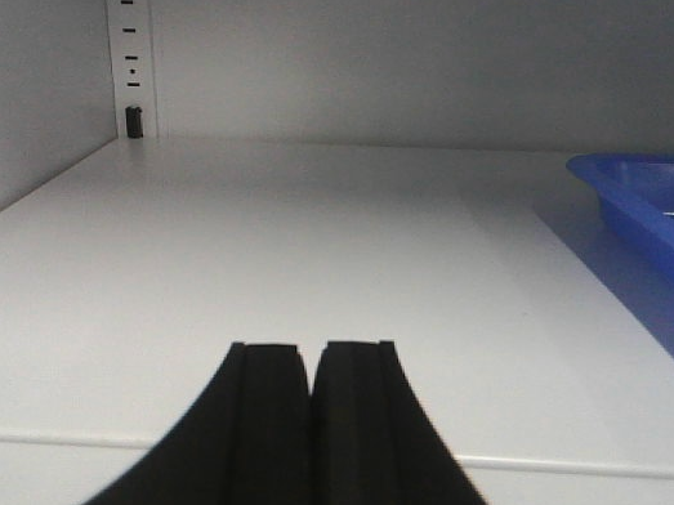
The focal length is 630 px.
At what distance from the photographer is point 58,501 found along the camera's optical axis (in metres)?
0.152

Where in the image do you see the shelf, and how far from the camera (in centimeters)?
(240, 277), 27.7 centimeters

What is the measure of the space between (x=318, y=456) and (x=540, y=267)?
0.237m

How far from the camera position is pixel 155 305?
25.0cm

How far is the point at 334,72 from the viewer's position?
19.24 inches

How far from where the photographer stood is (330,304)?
258 mm

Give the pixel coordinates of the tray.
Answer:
(664, 208)

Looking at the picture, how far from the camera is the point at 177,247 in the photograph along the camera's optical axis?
0.304m

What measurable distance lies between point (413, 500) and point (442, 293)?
0.202 m

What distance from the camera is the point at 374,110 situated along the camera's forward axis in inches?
19.70

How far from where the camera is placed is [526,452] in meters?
0.179

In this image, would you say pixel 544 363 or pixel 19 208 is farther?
pixel 19 208

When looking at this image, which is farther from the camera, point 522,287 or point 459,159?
point 459,159

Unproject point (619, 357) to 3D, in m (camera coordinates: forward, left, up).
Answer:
(0.228, -0.098, -0.036)

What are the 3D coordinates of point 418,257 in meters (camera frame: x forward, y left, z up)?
(0.307, -0.039, -0.002)

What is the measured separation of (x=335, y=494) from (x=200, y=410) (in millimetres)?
25

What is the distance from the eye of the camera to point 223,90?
0.494 metres

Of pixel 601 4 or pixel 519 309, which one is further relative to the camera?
pixel 601 4
